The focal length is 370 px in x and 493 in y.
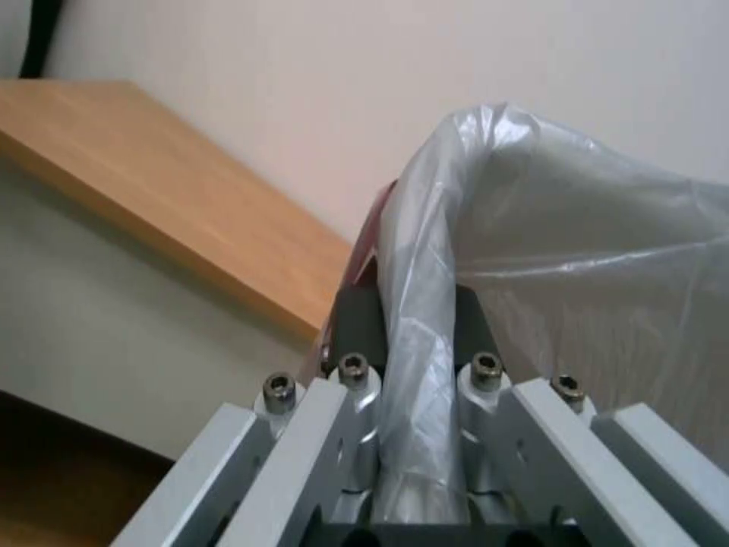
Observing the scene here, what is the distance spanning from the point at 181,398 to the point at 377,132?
1.446 feet

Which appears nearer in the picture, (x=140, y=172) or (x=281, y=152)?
(x=140, y=172)

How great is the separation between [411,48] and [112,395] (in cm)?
54.3

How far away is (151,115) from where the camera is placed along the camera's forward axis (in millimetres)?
471

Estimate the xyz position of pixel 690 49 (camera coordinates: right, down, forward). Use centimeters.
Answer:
(62.6, -32.1, 70.4)

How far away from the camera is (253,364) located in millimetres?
327

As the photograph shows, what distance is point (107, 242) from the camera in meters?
0.27

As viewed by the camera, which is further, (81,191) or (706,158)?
(706,158)

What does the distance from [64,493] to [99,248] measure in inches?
14.29

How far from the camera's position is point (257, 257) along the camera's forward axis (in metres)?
0.34

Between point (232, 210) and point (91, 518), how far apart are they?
37.0cm

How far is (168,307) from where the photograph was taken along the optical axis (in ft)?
0.97

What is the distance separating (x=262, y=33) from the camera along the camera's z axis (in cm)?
55.0

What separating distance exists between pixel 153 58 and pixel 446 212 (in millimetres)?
566

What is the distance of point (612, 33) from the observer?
667mm

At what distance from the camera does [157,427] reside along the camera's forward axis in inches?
12.76

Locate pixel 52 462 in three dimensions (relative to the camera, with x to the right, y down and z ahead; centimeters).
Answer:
(-42.1, 19.2, 49.3)

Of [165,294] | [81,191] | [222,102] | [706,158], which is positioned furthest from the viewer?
[706,158]

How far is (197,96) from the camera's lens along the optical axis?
55.5 centimetres

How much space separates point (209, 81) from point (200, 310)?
35.9cm

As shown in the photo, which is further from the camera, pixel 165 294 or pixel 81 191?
pixel 165 294

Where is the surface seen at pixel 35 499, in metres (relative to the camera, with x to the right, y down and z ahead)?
(-0.409, 0.211, 0.454)

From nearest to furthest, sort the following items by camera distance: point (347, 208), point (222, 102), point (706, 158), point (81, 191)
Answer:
1. point (81, 191)
2. point (222, 102)
3. point (347, 208)
4. point (706, 158)
